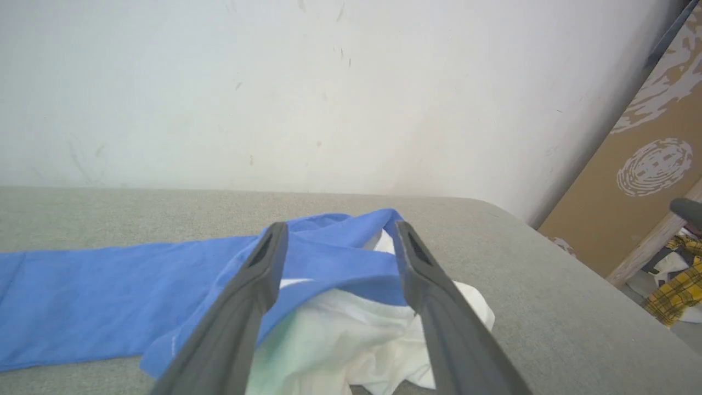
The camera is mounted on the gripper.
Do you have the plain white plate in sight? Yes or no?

No.

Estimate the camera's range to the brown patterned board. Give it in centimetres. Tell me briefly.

Looks like 73.1 cm.

